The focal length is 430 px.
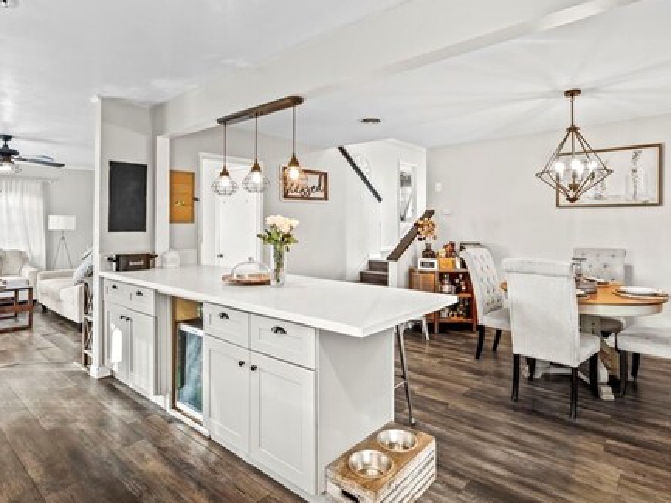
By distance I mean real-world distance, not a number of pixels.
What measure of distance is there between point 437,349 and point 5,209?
7258 millimetres

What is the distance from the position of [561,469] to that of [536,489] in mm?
265

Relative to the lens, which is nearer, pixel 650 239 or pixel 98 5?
pixel 98 5

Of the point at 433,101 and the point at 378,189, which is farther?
the point at 378,189

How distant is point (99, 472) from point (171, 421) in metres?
0.60

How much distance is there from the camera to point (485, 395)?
331 cm

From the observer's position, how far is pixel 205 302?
2504 millimetres

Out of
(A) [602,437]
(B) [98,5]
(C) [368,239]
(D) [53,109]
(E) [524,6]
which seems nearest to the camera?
(E) [524,6]

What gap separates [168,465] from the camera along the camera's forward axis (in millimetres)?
2390

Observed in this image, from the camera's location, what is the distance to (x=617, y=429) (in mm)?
2782

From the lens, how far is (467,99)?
11.8 ft

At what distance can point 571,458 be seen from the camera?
2444 millimetres

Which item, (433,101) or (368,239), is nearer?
(433,101)

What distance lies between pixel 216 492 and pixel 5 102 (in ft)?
12.6

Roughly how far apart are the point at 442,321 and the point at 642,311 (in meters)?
2.39

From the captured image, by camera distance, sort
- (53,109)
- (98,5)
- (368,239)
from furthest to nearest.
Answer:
(368,239) → (53,109) → (98,5)

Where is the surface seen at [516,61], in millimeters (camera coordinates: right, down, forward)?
(1191, -1260, 2733)

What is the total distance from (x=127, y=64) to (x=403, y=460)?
2.98 metres

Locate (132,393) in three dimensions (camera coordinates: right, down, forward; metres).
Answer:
(-1.57, 1.08, 3.37)

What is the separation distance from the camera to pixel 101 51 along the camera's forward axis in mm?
2657

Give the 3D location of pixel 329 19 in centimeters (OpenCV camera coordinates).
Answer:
(-3, -126, 222)

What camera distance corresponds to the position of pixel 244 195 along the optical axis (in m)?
4.84

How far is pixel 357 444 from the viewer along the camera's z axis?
2172 mm
